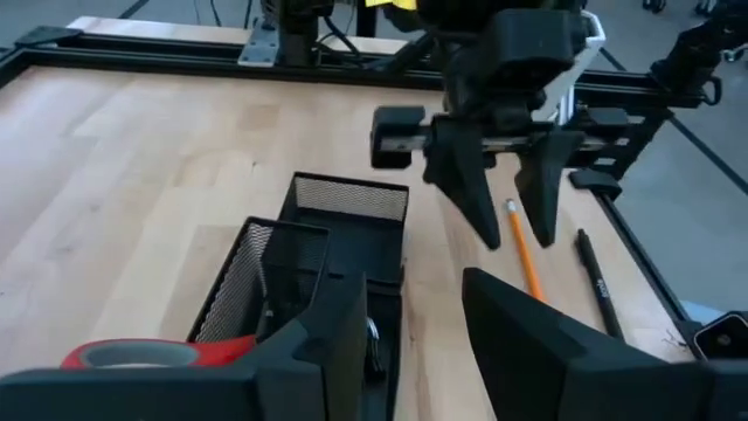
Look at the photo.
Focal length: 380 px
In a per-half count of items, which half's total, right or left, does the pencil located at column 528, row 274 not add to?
left

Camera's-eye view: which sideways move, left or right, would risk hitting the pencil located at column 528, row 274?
right

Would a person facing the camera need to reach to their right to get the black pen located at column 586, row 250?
no

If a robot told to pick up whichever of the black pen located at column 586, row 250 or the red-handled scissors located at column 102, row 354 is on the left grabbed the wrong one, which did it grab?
the black pen

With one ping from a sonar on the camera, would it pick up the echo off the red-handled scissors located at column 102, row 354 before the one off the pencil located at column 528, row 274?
yes

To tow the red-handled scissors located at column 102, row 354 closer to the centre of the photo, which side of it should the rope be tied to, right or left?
right

